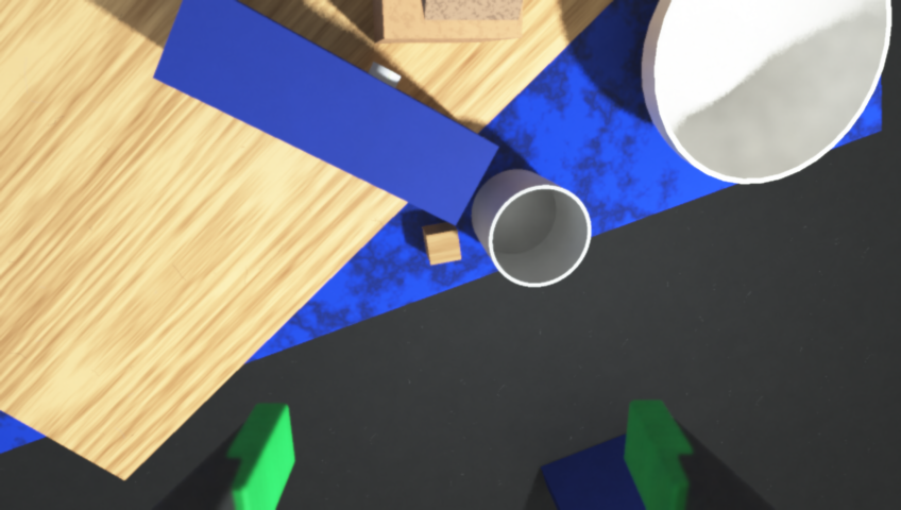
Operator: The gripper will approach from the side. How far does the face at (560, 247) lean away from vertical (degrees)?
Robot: 1
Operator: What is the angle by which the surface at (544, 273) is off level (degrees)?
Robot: 90
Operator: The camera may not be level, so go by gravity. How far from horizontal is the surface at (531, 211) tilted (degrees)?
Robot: 0
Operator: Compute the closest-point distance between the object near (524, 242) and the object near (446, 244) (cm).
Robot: 1.6
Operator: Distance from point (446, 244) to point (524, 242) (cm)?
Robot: 7.6
